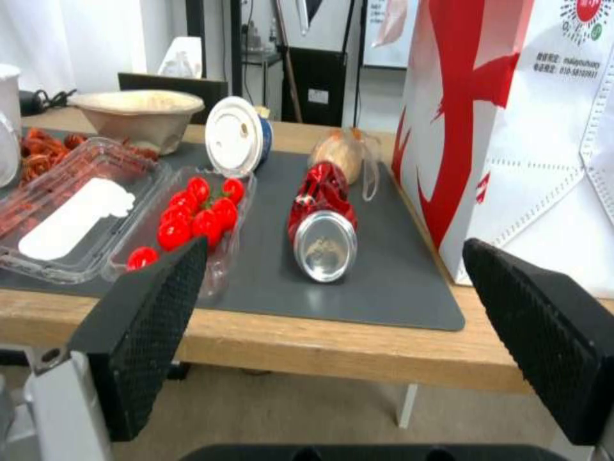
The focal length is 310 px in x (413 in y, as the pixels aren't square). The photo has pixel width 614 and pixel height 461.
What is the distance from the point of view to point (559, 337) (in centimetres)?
7.5

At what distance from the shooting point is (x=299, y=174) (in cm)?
52.2

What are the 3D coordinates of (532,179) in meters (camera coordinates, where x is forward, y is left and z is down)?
(0.266, -0.194, -0.034)

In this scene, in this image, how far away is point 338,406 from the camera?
113.7cm

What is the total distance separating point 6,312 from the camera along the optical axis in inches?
9.38

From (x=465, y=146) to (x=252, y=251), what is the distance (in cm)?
22.1

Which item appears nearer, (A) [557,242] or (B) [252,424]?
(A) [557,242]

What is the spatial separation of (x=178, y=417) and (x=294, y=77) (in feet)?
7.44

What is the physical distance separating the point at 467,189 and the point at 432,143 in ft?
0.27

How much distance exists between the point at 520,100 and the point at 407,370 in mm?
184

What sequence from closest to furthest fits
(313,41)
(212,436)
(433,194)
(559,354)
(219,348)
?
(559,354), (219,348), (433,194), (212,436), (313,41)

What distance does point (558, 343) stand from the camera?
76 millimetres

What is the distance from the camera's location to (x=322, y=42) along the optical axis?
260.8cm

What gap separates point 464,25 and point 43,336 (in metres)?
0.41

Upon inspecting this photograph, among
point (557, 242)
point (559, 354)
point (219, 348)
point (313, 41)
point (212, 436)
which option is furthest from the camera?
point (313, 41)

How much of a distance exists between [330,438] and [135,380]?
1.10 metres

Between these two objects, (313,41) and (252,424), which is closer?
(252,424)

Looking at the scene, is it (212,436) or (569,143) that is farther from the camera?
(212,436)

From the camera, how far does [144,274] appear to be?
89 millimetres

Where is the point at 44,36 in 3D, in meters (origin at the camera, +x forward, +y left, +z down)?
(0.775, 0.666, -0.372)

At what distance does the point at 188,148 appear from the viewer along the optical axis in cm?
57.5

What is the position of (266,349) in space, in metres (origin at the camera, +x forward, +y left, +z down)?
(0.234, 0.031, 0.066)

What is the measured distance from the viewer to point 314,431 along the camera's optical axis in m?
1.06
